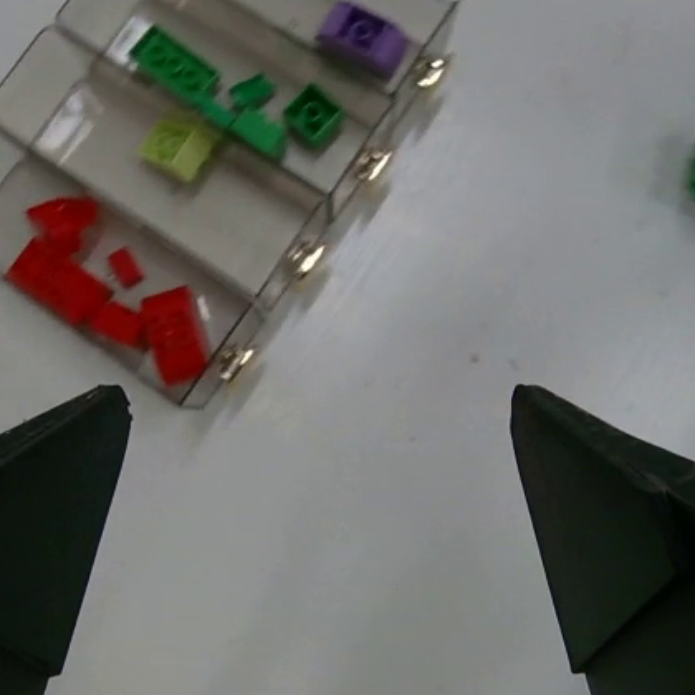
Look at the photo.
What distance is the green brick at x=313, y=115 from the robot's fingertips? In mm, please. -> 362 millimeters.
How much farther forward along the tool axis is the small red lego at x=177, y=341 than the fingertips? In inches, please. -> 6.9 inches.
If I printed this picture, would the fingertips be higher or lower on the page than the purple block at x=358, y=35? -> Lower.
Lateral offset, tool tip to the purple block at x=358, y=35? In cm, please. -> Right by 2.1 centimeters.
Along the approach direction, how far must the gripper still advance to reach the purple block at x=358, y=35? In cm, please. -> 38.6 centimeters.
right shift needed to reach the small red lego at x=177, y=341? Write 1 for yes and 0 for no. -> 0
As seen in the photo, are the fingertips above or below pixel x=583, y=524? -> Above.
